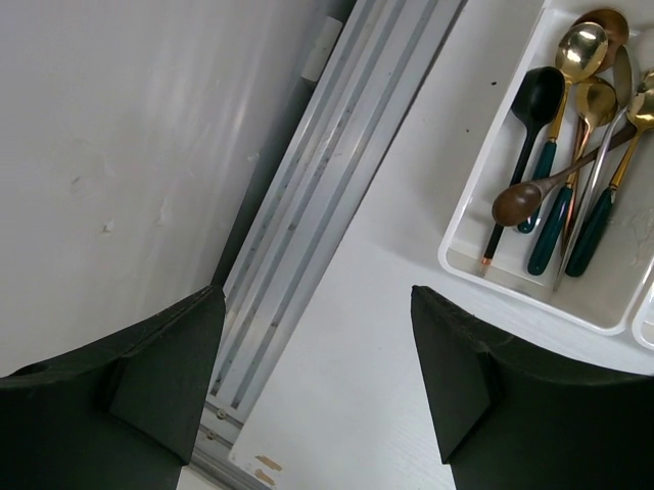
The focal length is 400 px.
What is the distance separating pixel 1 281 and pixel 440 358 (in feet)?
0.776

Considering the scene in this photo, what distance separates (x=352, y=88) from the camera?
1.381 ft

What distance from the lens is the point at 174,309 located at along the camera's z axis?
117mm

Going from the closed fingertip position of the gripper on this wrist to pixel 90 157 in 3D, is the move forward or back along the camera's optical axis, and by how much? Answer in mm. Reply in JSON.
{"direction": "forward", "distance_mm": 87}

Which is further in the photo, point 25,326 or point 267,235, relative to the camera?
point 267,235

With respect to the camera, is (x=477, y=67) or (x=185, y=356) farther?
(x=477, y=67)

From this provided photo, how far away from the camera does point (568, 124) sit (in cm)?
35.6

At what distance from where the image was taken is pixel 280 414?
0.438 meters

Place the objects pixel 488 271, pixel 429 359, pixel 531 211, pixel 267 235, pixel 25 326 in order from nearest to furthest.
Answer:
pixel 429 359 < pixel 25 326 < pixel 531 211 < pixel 488 271 < pixel 267 235

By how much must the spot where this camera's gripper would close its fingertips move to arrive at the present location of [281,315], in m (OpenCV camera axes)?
(-0.049, 0.057, 0.302)

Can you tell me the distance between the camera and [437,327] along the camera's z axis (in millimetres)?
111

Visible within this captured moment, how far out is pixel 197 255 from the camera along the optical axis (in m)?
0.437

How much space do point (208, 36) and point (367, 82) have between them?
18.3 cm

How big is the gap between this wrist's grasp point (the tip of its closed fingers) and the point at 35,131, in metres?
0.166

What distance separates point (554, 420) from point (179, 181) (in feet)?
1.107

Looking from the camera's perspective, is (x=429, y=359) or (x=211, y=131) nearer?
(x=429, y=359)

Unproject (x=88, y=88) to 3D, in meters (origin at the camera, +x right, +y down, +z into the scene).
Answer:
(-0.130, -0.088, 0.213)

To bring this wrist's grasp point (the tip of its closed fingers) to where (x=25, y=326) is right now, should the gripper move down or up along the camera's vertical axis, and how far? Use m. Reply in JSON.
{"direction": "down", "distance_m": 0.031}

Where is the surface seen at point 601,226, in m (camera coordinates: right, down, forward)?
(0.238, -0.022, 0.346)

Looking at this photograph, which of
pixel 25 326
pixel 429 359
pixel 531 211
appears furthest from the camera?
pixel 531 211

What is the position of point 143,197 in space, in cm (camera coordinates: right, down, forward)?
(-14.1, -4.0, 30.2)

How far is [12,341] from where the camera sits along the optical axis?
0.799 ft

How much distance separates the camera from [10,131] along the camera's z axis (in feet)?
0.607

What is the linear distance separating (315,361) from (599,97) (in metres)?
0.364

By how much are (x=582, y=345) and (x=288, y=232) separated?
31.2 centimetres

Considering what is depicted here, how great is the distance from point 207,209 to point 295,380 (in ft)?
0.670

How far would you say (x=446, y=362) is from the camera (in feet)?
0.340
